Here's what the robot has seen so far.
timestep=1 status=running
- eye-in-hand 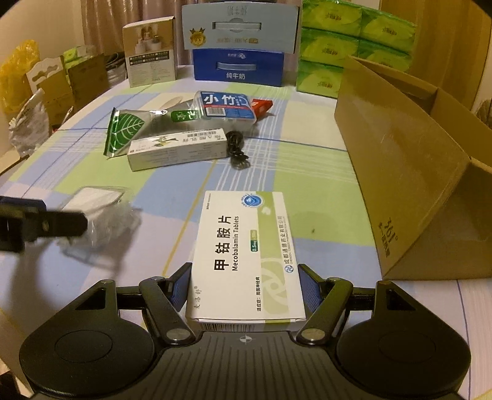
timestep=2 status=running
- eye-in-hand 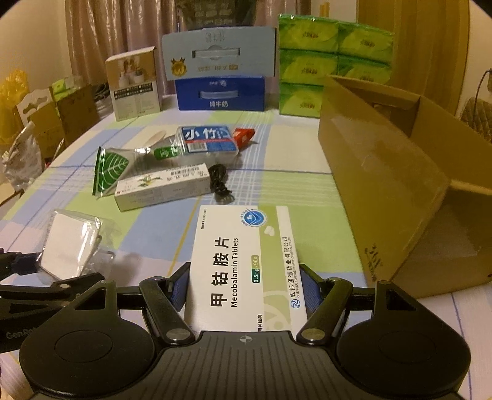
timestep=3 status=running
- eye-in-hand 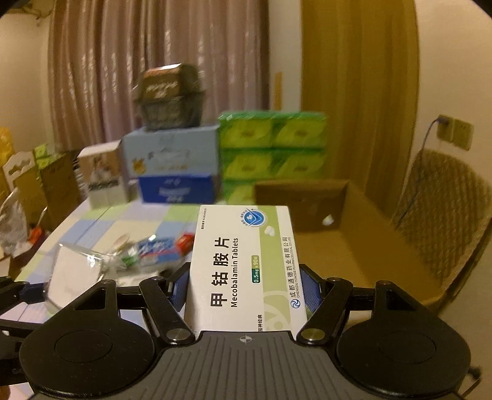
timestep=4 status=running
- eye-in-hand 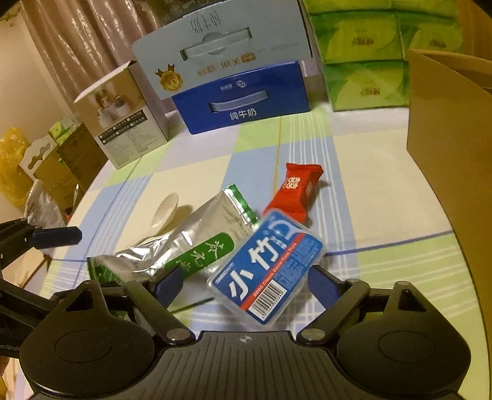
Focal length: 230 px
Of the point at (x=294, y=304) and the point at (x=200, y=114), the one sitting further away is the point at (x=200, y=114).
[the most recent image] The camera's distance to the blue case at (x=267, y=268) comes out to 16 cm.
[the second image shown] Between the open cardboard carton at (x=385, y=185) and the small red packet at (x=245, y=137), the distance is 26 cm.
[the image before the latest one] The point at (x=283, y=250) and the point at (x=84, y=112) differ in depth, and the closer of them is the point at (x=283, y=250).
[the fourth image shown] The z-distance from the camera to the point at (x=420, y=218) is 17 cm.
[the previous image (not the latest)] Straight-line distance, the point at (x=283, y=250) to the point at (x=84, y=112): 193 cm.
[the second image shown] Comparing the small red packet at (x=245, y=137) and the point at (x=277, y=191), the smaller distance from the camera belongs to the point at (x=277, y=191).
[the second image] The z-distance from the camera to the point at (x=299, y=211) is 27 cm.
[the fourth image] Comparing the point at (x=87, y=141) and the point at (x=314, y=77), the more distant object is the point at (x=87, y=141).
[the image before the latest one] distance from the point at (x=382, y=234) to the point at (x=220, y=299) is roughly 32 cm
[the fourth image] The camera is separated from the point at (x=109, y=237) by 30 cm.
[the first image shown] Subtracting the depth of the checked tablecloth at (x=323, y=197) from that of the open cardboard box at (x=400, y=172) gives -8 cm.
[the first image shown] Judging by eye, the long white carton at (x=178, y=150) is 26 cm from the camera.
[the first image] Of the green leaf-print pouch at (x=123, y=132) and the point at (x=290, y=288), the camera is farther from the green leaf-print pouch at (x=123, y=132).
